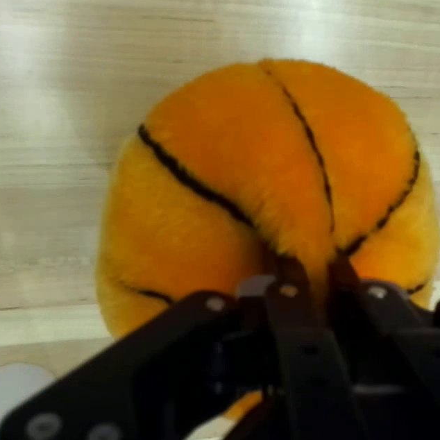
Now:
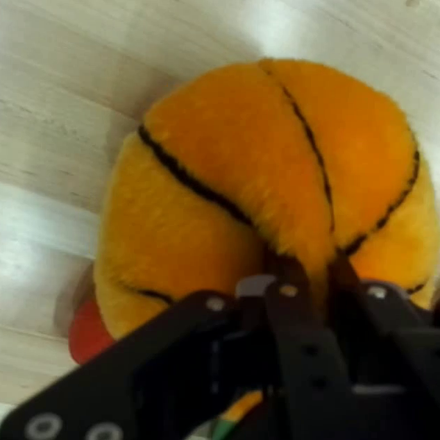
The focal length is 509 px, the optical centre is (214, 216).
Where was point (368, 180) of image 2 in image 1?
moved
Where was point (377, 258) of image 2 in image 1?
moved
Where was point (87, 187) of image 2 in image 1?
hidden
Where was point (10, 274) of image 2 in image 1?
hidden
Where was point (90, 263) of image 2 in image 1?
hidden
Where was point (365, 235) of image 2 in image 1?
moved
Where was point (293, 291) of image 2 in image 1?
on the gripper
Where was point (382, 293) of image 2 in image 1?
on the gripper
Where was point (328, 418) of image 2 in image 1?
on the gripper
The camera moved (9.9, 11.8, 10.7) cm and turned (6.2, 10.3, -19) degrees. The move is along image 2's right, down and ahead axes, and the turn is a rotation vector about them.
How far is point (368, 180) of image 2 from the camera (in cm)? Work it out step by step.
Same point in image 1: it moved, so can't triangulate
Depth ~ 16.2 cm
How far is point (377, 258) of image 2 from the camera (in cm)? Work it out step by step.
Same point in image 1: it moved, so can't triangulate
Depth ~ 16.0 cm
